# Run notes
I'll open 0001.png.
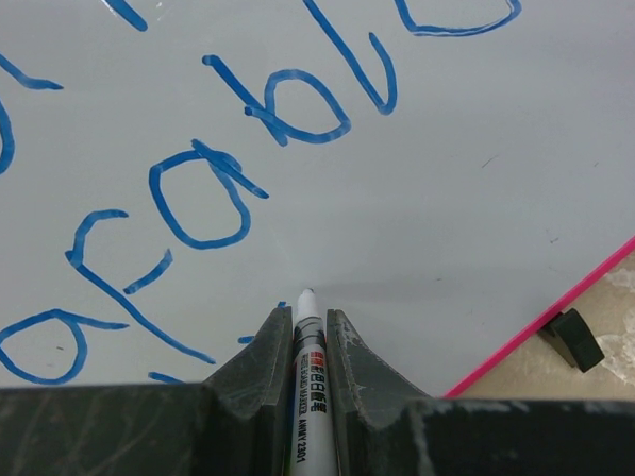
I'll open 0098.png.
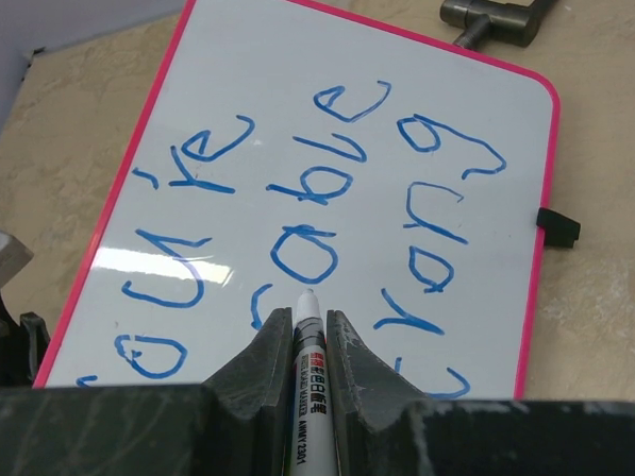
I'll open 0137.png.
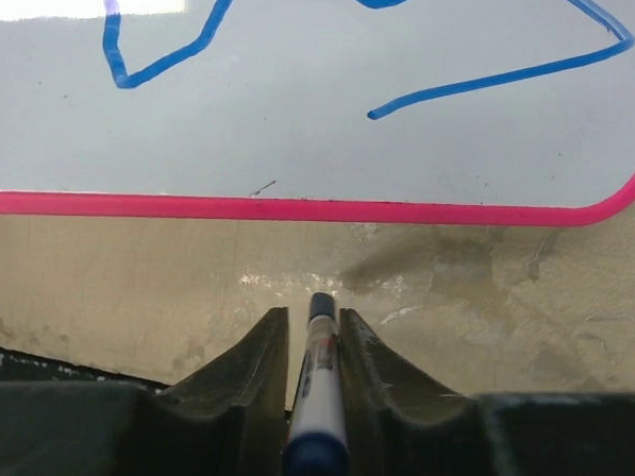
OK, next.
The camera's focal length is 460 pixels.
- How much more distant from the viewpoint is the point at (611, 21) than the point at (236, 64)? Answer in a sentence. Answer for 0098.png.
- That's about 3 inches.
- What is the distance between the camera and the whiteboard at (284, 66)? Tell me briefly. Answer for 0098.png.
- 12 inches, roughly.
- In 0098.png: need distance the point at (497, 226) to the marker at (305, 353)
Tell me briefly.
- Roughly 9 inches.
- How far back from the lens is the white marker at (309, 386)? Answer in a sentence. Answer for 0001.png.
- Its depth is about 4 inches.
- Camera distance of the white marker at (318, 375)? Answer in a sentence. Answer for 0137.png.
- It's about 4 inches away.
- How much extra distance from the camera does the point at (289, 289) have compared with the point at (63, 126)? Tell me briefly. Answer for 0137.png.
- 5 inches more distance.
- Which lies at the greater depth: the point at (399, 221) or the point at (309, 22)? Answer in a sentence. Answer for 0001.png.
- My answer is the point at (399, 221).
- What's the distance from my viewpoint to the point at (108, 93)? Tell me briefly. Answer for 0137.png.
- Close to 4 inches.
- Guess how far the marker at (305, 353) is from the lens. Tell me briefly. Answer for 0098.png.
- 5 inches.
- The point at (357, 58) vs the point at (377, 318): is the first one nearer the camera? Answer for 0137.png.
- yep
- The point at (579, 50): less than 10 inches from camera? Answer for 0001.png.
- yep
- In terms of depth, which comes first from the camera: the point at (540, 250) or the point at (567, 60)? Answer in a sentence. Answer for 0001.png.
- The point at (567, 60) is closest.
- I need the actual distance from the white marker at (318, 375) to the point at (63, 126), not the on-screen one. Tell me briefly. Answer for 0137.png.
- 3 inches or so.
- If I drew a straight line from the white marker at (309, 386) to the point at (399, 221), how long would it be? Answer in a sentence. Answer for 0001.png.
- I'd say 4 inches.
